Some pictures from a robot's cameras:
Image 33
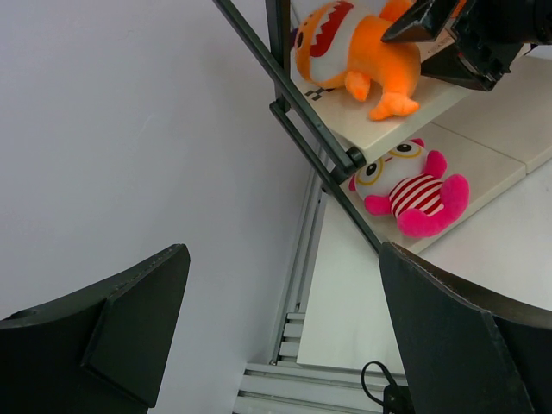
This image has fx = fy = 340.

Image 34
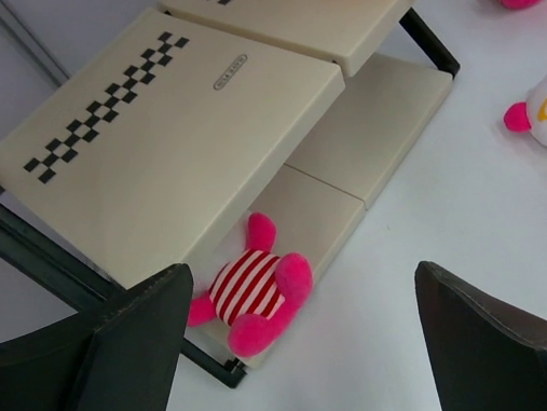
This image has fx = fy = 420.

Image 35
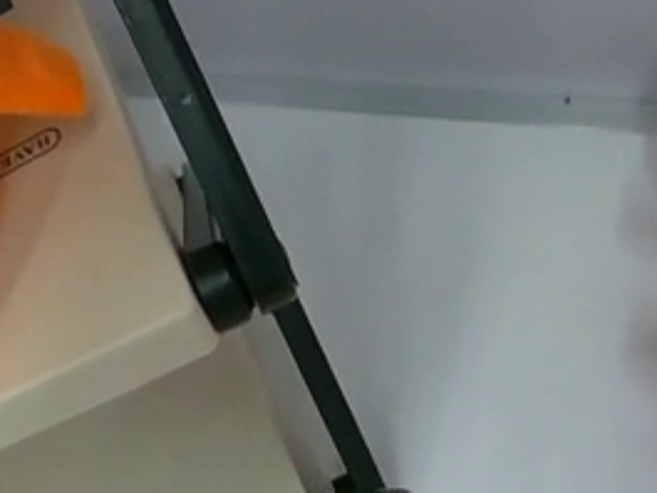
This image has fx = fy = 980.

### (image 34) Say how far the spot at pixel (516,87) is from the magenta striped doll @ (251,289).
It's about 451mm.

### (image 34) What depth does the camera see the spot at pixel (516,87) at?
Depth: 556mm.

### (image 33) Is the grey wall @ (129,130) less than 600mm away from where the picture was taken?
Yes.

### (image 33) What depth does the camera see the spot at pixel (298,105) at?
Maybe 387mm.

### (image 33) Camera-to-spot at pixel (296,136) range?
About 525mm.

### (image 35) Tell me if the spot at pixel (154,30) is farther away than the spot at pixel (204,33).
No.

